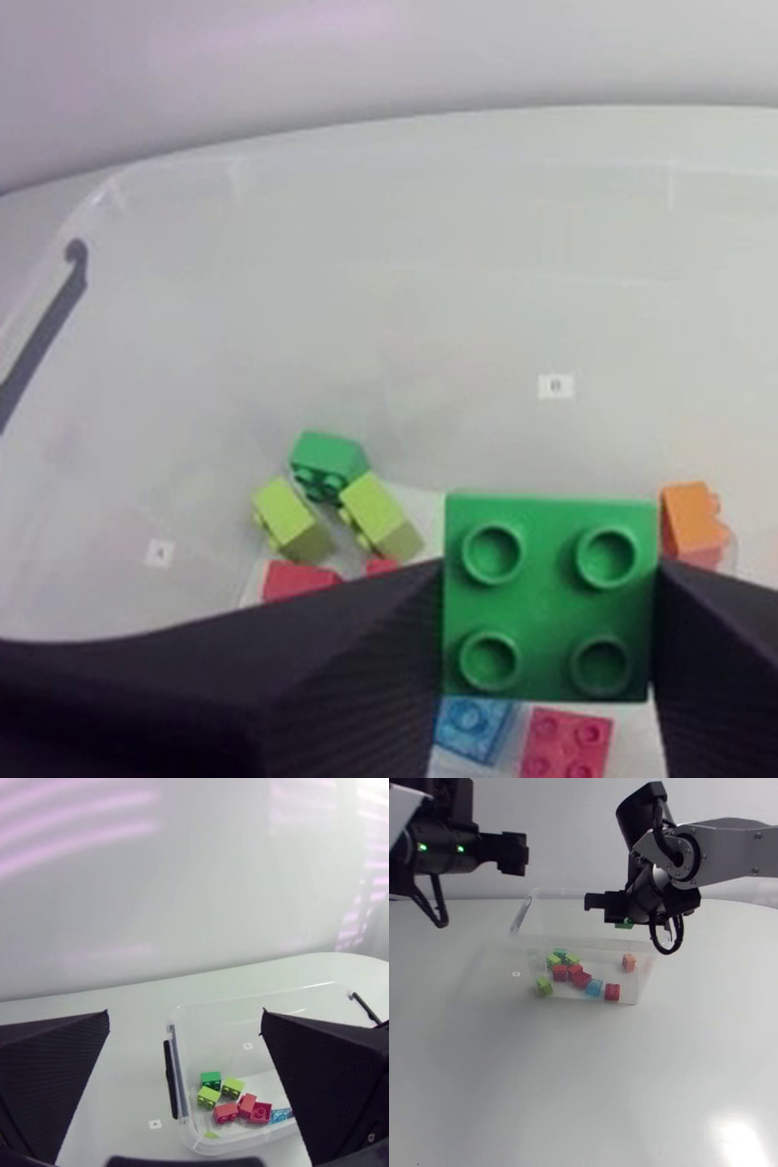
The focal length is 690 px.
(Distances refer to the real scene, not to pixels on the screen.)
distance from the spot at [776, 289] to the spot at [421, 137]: 387 millimeters.
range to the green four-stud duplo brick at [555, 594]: 95 millimeters.
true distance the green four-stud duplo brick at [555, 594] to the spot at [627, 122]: 456 millimeters.
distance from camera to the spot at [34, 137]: 652 millimeters.
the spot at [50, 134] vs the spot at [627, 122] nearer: The spot at [627, 122].
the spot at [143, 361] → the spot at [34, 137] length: 542 millimeters.
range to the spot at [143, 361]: 279 millimeters.
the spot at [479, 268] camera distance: 218 millimeters.
